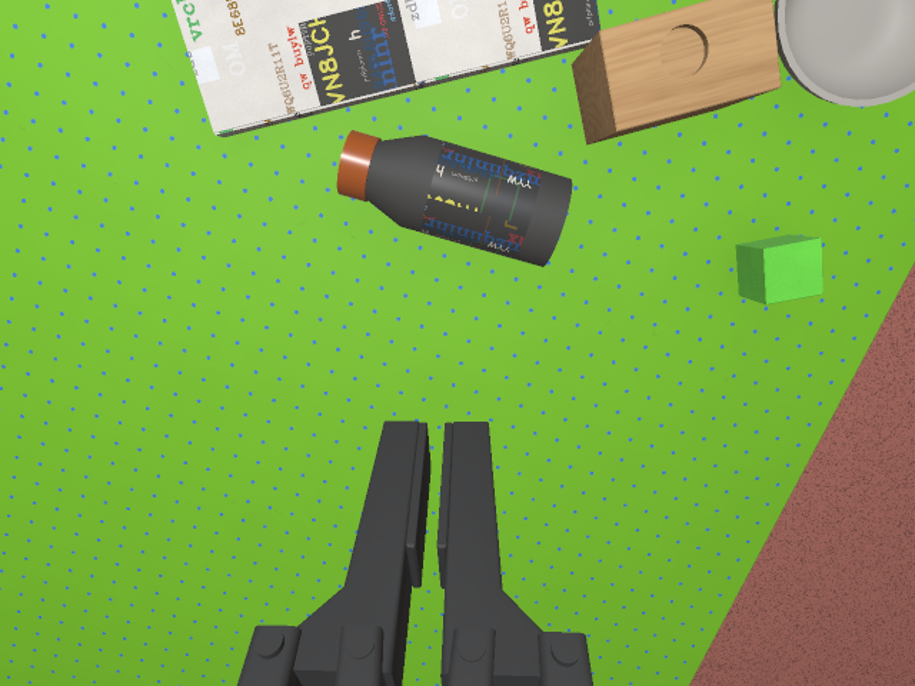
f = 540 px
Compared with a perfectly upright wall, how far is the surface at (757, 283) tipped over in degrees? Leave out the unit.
0

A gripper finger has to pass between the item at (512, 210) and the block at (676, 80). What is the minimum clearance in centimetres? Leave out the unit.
2.1

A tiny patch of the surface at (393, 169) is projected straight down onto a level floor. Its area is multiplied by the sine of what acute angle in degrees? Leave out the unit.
65

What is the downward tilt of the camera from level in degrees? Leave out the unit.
75

